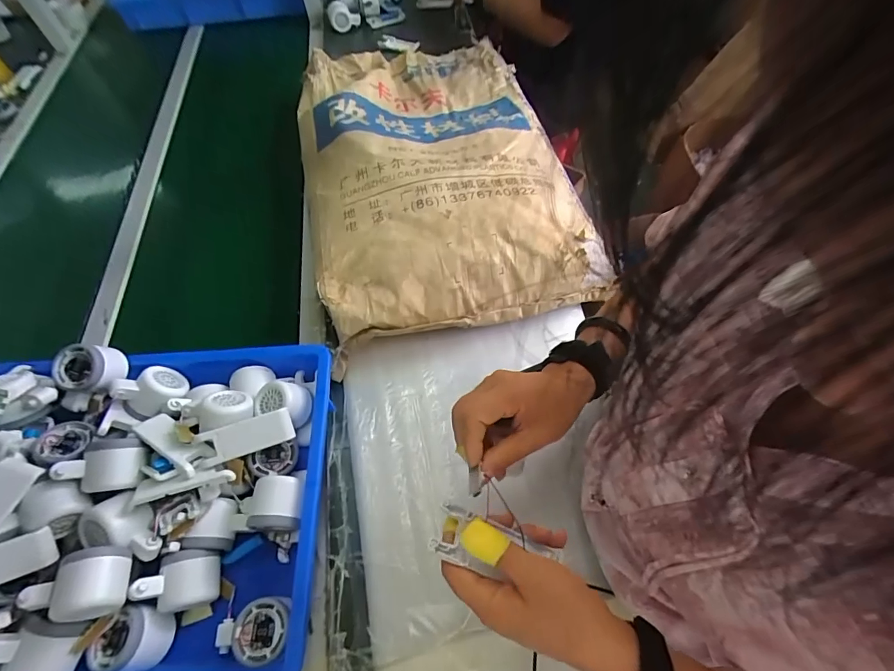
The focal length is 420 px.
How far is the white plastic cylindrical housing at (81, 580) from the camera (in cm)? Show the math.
Opposite edges: (17, 597), (129, 579)
Actual span: about 11.5 cm
Apparent span = sqrt((129 - 17)^2 + (597 - 579)^2) = 113 px
Distance = focal length * actual span / apparent span = 420 * 11.5 / 113 = 42.7 cm
